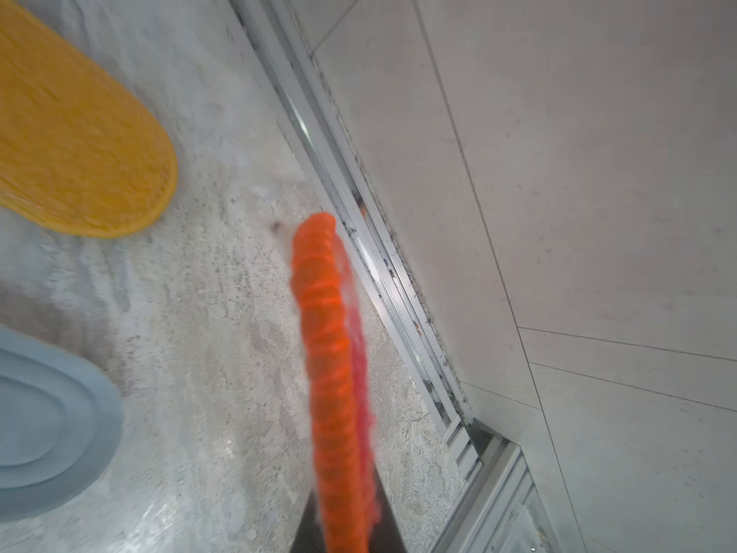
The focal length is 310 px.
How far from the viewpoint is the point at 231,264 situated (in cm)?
17.0

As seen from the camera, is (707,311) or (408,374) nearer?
(707,311)

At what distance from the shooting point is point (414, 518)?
27.1 cm

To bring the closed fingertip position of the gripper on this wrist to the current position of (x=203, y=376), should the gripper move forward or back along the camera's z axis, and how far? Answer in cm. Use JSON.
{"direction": "forward", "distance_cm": 6.9}

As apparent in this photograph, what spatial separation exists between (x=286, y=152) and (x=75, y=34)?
10.0 cm

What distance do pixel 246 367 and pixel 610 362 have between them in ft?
0.762

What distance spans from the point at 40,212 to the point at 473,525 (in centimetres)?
40.9

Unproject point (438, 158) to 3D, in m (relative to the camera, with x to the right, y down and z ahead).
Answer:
(0.044, -0.070, 0.206)

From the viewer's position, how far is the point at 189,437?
157 millimetres

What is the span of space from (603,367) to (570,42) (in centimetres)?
18.4

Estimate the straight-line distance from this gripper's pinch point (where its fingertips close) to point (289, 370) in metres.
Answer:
0.109

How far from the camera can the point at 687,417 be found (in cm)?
19.8

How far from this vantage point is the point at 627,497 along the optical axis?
281 millimetres

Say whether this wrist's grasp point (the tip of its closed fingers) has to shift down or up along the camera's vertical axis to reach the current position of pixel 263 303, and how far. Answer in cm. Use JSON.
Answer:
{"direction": "up", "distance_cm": 4.0}

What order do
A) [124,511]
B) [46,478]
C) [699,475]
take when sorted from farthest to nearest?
[699,475]
[124,511]
[46,478]

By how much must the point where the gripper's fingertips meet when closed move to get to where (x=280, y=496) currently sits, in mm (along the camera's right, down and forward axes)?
(-51, 78, 99)

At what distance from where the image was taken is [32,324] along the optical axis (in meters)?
0.120

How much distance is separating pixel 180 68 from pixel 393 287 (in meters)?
0.200

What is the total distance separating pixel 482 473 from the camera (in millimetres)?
341

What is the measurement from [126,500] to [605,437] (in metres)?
0.330

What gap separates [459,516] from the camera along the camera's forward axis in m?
0.310

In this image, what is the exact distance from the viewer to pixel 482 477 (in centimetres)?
33.8

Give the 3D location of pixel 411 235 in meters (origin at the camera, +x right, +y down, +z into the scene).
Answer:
(0.034, -0.031, 0.263)

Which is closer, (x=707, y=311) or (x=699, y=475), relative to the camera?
(x=707, y=311)

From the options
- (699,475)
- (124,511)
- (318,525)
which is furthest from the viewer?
(699,475)

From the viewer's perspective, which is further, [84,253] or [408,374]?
[408,374]

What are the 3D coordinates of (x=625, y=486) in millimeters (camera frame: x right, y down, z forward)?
(219, 168, 274)
